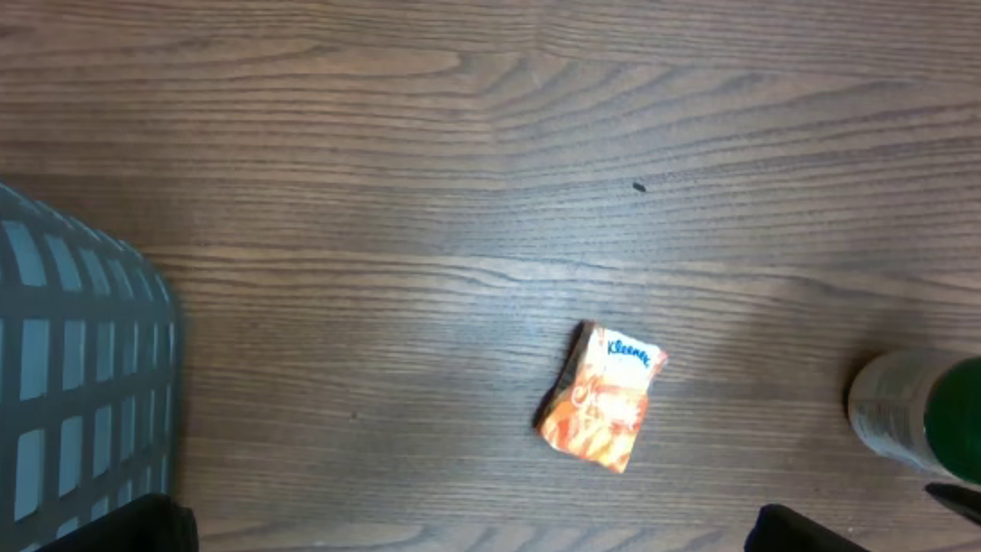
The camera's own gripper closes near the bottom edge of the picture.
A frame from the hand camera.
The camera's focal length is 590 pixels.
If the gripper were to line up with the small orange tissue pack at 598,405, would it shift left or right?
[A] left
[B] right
B
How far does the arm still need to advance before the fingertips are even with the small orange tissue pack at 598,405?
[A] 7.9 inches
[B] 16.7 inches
A
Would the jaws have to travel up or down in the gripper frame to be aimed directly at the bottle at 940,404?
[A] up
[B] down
B
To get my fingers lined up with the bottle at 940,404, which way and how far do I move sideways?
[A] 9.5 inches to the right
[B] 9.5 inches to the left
A
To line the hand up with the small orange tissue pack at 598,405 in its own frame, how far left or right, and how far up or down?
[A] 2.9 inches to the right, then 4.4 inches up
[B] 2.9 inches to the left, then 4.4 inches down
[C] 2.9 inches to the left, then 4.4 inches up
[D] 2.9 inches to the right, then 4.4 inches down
D
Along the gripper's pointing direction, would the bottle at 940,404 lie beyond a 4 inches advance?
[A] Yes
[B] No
A
